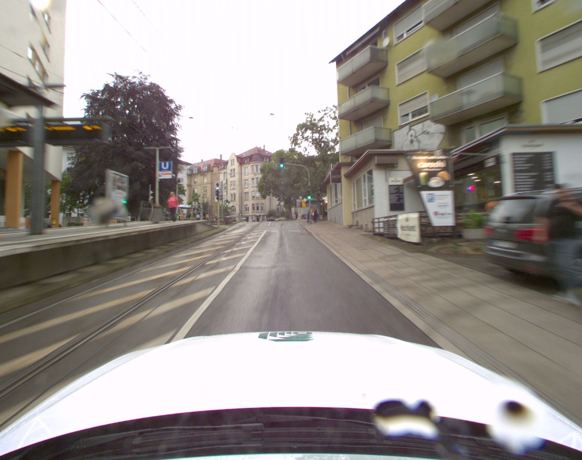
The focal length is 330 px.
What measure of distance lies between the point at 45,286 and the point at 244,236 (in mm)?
11914

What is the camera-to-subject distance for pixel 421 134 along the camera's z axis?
20.0 meters

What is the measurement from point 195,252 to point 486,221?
28.3 ft

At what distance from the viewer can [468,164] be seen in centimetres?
1399

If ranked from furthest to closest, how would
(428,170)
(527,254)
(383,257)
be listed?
(428,170) > (383,257) > (527,254)

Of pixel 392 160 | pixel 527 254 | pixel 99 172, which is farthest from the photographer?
pixel 99 172

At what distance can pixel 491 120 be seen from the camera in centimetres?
1668

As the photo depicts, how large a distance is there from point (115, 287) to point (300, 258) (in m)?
5.06

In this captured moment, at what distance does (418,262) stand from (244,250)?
6064 mm

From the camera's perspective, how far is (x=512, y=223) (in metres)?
5.90

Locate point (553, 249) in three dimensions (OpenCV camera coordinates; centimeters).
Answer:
(395, 27, 511)

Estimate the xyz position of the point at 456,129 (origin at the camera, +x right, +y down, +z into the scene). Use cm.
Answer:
(905, -544, 1799)

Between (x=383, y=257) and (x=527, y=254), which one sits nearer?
(x=527, y=254)

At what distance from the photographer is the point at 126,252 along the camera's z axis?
10546 millimetres

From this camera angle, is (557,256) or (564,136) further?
(564,136)

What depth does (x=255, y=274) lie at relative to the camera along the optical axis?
295 inches

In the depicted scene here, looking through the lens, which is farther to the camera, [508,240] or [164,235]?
[164,235]

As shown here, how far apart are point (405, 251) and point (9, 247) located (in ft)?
31.4

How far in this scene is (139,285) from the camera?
249 inches

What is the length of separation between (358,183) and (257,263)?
18.2 m

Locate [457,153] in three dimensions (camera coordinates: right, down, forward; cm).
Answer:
(620, -283, 1230)

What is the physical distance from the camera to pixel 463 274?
21.9 ft

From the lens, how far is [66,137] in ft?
28.7
